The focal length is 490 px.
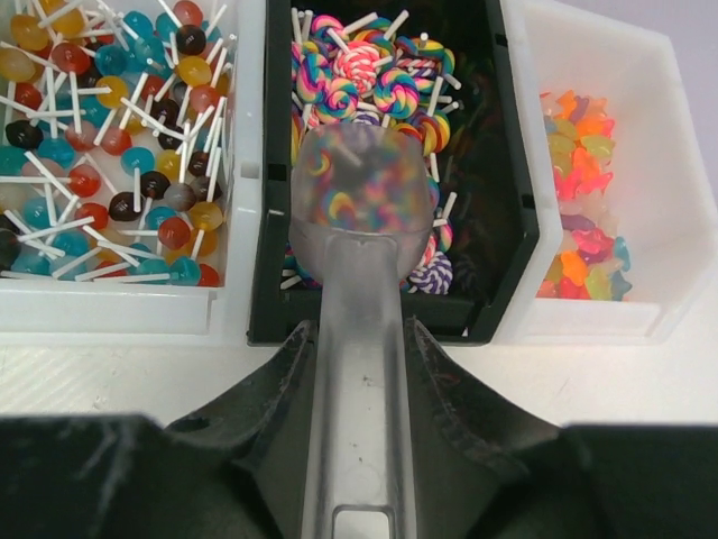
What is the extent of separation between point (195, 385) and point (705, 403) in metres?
0.322

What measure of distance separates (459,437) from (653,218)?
283 millimetres

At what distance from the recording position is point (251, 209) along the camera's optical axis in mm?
175

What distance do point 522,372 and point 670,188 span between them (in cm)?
13.8

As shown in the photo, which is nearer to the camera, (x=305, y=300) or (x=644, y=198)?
(x=305, y=300)

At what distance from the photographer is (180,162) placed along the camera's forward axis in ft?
0.755

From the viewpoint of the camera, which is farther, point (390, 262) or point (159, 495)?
point (390, 262)

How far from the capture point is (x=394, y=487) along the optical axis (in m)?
0.100

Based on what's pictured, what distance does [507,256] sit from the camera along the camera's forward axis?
22.4 cm

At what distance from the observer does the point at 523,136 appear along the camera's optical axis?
0.764ft

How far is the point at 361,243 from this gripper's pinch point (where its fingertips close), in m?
0.032

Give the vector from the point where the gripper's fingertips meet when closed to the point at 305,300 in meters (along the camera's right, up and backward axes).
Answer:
(-0.024, 0.006, -0.058)

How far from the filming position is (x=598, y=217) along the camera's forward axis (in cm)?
29.6

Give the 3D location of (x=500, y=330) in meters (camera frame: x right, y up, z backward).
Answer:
(0.071, -0.031, -0.240)

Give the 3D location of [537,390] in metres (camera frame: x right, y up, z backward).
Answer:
(0.105, -0.071, -0.282)

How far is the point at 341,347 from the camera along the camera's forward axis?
0.428 ft

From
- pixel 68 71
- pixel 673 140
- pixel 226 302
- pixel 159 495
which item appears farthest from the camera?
pixel 673 140

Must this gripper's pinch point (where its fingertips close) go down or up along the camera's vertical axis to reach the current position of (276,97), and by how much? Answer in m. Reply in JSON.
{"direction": "up", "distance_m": 0.086}

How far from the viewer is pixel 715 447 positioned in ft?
0.105

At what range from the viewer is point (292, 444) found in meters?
0.081

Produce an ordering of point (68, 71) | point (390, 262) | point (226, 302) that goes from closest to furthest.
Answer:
point (390, 262)
point (226, 302)
point (68, 71)

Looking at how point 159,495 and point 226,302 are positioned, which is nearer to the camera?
point 159,495

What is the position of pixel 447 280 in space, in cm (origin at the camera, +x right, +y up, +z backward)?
(4.5, -0.5, -24.7)

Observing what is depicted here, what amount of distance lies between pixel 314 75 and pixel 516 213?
0.381 feet

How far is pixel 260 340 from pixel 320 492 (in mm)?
119

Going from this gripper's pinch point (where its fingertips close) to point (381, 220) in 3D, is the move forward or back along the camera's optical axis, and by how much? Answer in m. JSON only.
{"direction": "forward", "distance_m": 0.020}

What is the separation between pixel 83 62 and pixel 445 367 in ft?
0.732
